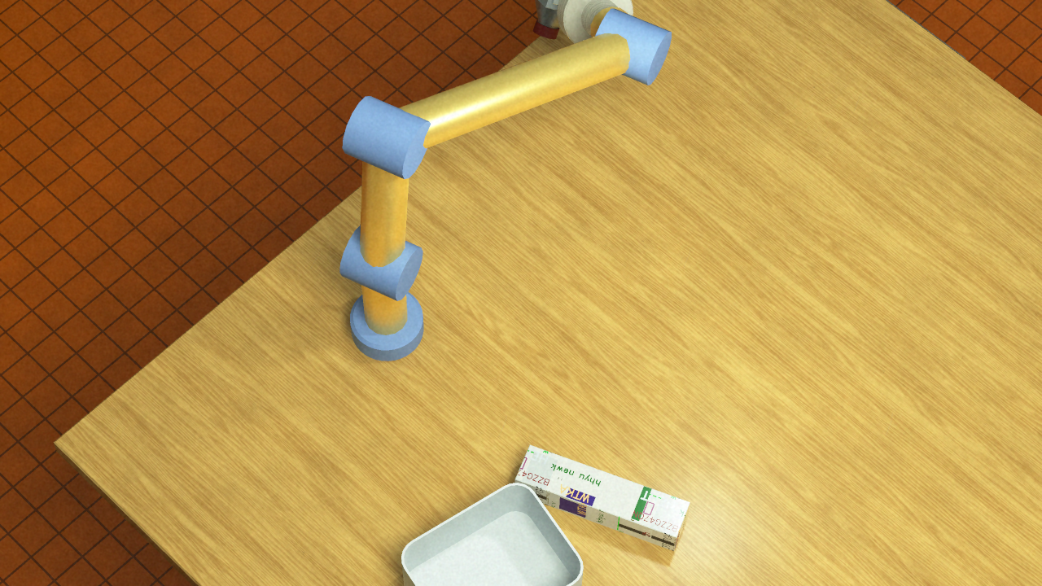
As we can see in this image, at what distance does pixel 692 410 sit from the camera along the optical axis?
256.3 cm

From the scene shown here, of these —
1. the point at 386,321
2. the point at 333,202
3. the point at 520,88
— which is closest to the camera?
the point at 520,88

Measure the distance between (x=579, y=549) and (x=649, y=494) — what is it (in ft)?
0.33

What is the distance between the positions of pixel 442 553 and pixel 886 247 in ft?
2.15

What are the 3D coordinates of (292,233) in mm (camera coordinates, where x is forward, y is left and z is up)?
(3673, 375, 97)

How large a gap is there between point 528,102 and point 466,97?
3.16 inches

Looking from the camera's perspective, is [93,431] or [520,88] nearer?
[520,88]

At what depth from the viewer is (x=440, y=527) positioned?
94.98 inches

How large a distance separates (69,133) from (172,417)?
1.33 meters

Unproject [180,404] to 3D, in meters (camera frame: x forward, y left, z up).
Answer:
(2.560, 0.390, -0.127)

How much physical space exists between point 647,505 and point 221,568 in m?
0.47

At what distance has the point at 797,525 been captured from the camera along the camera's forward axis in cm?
249.5

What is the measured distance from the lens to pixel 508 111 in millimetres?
2362

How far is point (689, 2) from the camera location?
2.84 meters

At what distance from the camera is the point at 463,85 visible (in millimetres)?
2344

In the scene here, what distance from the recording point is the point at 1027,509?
2507 mm

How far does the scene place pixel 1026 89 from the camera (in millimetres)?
3826

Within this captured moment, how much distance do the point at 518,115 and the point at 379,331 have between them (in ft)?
1.19

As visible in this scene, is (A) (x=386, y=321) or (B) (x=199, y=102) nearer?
(A) (x=386, y=321)

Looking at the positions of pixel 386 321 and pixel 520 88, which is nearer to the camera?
pixel 520 88

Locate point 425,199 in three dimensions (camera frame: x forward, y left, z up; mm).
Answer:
(2696, 115, 112)

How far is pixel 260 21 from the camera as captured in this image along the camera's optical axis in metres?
3.88

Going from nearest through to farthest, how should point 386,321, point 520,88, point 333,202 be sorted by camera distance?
point 520,88 < point 386,321 < point 333,202
